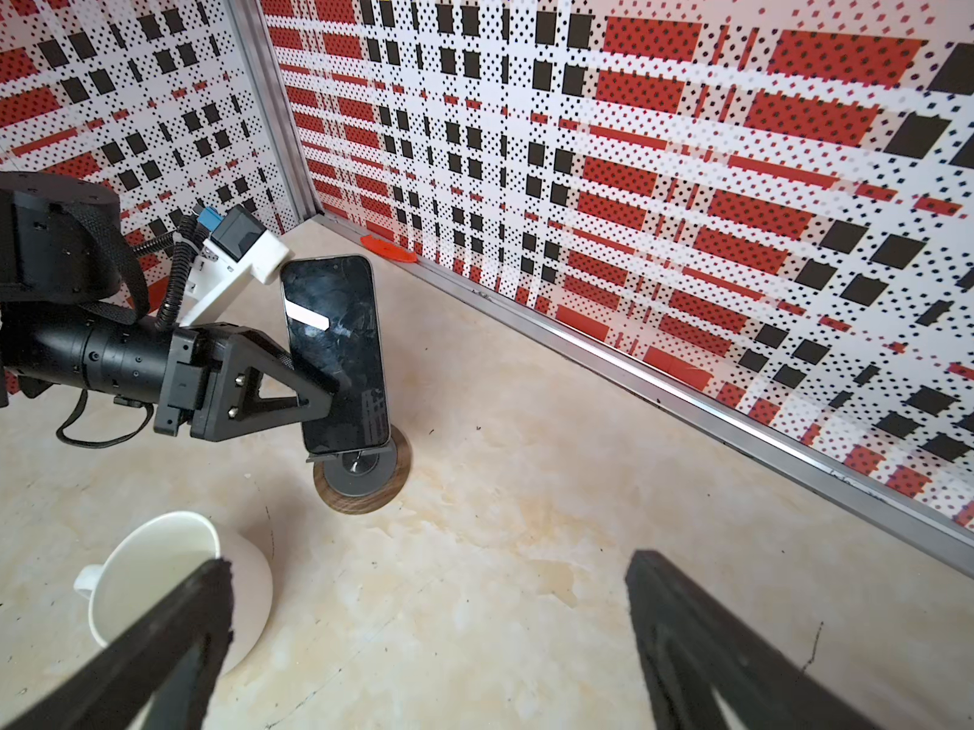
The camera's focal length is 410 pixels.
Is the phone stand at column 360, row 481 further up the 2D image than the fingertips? Yes.
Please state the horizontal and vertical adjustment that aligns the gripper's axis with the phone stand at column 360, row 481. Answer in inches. Move 2.5 inches to the left and 6.9 inches down.
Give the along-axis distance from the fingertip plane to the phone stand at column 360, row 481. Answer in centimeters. Looks like 22.9 centimeters.
